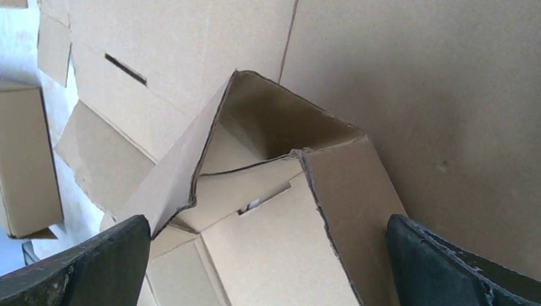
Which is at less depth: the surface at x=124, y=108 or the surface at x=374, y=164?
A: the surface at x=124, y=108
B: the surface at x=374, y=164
B: the surface at x=374, y=164
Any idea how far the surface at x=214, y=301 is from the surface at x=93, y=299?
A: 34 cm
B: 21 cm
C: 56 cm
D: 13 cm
B: 21 cm
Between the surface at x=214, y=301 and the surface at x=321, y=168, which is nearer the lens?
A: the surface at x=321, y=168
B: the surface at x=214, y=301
A: the surface at x=321, y=168
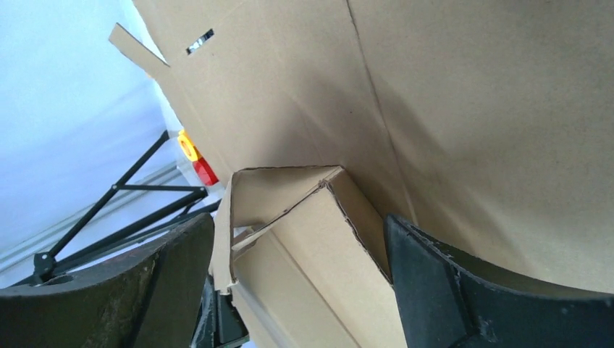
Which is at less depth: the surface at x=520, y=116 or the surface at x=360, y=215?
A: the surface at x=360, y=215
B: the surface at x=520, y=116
B: the surface at x=520, y=116
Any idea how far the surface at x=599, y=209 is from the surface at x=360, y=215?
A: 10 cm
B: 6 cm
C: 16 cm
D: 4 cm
A: 10 cm
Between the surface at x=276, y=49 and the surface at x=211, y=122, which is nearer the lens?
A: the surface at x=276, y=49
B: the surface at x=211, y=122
A: the surface at x=276, y=49
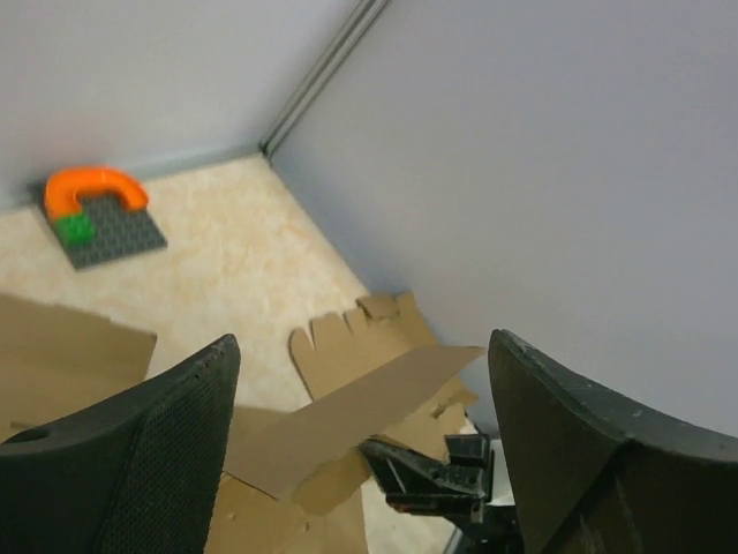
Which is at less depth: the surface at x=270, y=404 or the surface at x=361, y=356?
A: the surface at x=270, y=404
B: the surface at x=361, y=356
A: the surface at x=270, y=404
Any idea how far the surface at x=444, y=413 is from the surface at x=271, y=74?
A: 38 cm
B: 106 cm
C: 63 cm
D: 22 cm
C: 63 cm
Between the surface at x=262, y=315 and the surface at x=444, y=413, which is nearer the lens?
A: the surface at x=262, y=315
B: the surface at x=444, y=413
A: the surface at x=262, y=315
